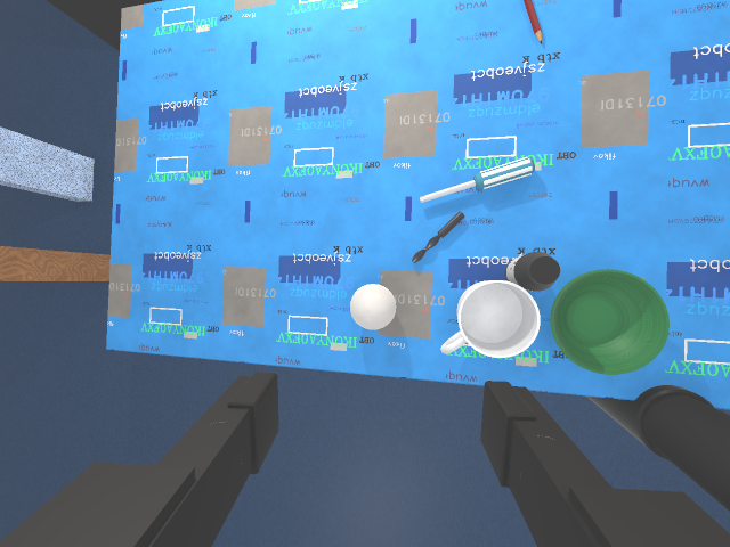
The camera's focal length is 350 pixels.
* **three-part gripper move to the drill bit at <439, 235>:** 8.3 centimeters to the right, 4.2 centimeters up, 41.0 centimeters forward
* **jaw tips to the mug at <495, 319> forward along the gripper's axis:** 38.2 centimeters
* **claw tip to the ball at <373, 307> distance:** 36.0 centimeters
* **end effector tip to the bottle at <533, 271> distance:** 31.7 centimeters
* **required lateral move for the screwdriver at <491, 178>:** right
